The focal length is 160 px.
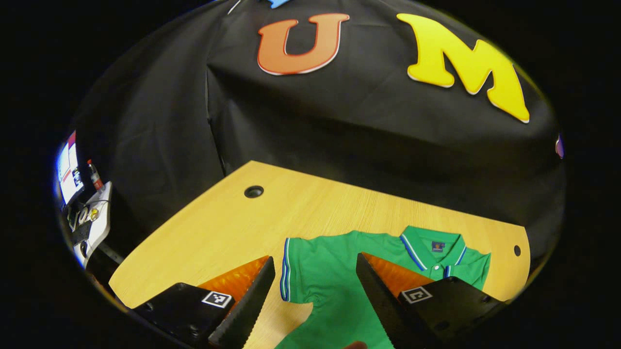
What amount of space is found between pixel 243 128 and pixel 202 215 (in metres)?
0.404

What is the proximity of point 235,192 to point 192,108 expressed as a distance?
1.623 feet

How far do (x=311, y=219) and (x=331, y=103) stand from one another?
0.318 metres

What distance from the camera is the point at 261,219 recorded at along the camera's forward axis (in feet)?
1.041

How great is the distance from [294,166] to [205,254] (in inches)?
16.72

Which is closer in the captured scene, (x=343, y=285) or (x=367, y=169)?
(x=343, y=285)

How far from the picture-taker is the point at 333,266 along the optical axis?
0.218 metres

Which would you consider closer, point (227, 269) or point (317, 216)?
point (227, 269)

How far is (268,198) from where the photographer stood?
376 millimetres

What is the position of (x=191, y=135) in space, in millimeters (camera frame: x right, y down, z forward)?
(-526, -206, 524)

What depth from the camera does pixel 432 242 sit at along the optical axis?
0.218 meters

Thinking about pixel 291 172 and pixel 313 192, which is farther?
pixel 291 172

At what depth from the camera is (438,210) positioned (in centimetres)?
31.0

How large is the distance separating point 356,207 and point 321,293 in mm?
227

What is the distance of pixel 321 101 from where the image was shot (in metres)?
0.356

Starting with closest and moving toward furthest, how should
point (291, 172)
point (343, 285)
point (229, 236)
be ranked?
1. point (343, 285)
2. point (229, 236)
3. point (291, 172)

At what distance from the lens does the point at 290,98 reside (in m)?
0.388

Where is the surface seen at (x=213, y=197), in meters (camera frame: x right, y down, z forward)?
(-0.268, 0.064, 0.371)

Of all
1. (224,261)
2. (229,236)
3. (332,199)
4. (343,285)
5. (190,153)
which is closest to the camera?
(343,285)

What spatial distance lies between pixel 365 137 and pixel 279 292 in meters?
0.421

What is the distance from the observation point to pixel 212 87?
0.457 metres

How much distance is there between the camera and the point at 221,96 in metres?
0.484

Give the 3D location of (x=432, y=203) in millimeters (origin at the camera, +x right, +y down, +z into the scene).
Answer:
(385, 97, 370)
